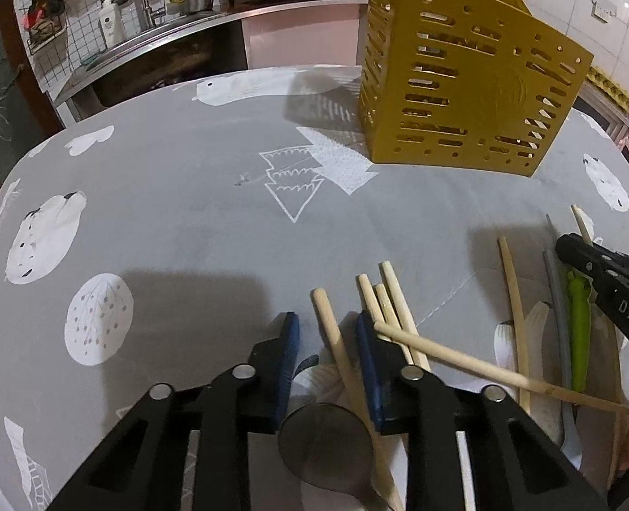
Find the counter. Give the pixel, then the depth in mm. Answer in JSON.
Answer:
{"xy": [170, 219], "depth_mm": 152}

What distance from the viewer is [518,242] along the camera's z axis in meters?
0.142

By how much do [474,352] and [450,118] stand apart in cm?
13.8

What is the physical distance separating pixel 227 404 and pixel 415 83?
0.171 meters

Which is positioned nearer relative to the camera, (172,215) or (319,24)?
(172,215)

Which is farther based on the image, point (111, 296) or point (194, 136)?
point (194, 136)

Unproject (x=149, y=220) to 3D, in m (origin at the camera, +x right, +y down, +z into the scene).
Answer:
(-0.105, -0.022, 0.153)

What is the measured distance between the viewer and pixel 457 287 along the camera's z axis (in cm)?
12.9

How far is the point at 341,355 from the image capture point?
0.114m

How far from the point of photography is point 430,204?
157 mm

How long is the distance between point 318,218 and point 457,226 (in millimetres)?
83

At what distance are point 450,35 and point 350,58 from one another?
3.974 feet

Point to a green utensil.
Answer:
(579, 326)

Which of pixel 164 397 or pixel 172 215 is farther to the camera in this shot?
pixel 172 215

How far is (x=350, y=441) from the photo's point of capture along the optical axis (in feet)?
0.313

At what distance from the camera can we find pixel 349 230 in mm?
147

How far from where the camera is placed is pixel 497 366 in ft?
0.347

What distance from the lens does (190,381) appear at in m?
0.109

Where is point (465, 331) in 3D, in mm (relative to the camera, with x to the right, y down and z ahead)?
(73, 37, 117)

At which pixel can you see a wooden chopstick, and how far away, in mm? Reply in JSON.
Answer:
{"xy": [334, 340], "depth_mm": 118}
